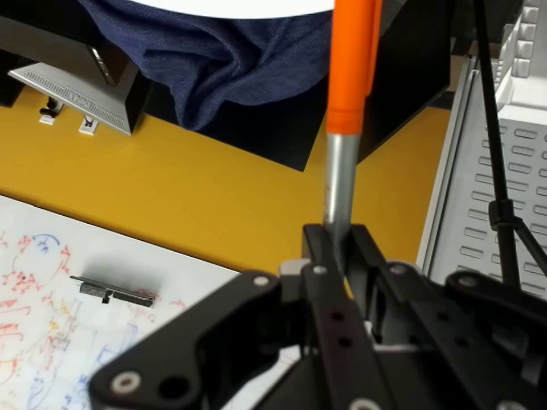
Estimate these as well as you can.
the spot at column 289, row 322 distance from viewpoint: 0.124 m
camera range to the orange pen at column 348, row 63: 0.137 m
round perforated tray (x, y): Not found
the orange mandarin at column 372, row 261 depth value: Orange mandarin not found
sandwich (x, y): Not visible
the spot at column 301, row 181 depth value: 1.602 m
